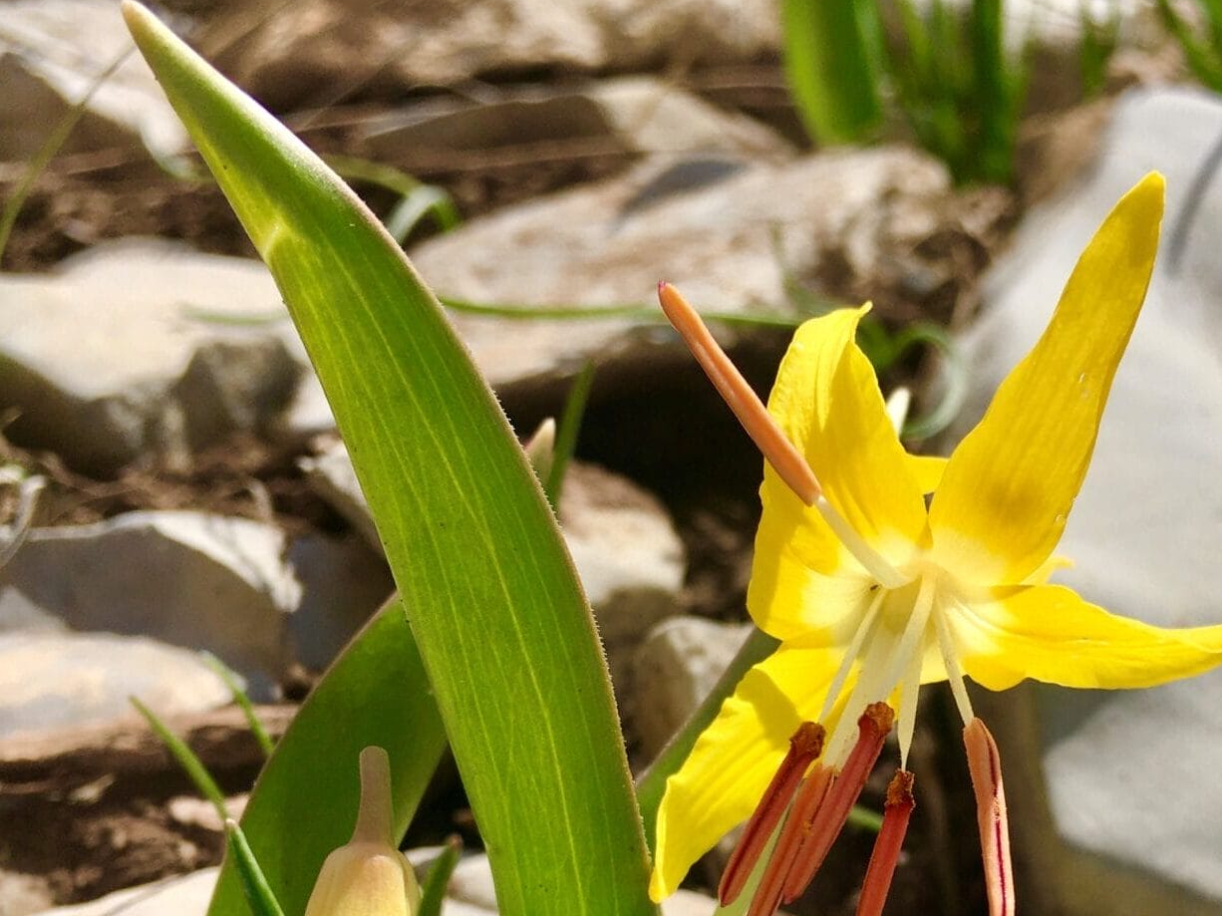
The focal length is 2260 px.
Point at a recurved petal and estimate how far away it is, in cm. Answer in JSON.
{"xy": [1047, 411], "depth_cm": 14.5}
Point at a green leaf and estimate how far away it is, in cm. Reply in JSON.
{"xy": [475, 641], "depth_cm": 14.9}
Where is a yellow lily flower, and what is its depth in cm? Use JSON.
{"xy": [914, 592], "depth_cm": 15.8}
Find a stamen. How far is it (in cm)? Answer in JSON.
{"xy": [992, 837], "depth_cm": 14.7}
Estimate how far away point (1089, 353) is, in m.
0.142
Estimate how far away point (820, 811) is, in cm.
14.8
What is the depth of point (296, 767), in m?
0.169
